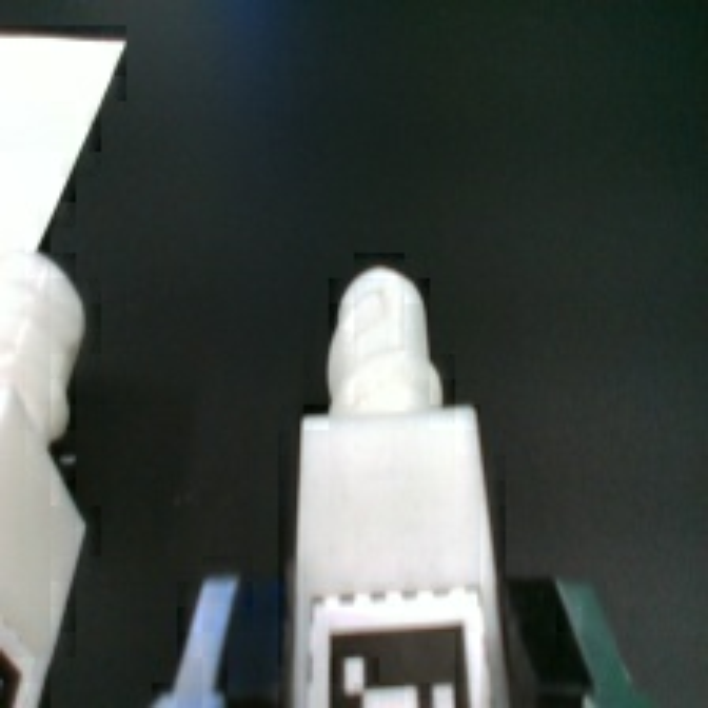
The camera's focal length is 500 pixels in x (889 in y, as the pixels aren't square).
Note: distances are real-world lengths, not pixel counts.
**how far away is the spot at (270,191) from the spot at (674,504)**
0.119 m

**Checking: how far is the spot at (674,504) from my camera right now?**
0.114 m

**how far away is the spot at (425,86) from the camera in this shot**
0.177 m

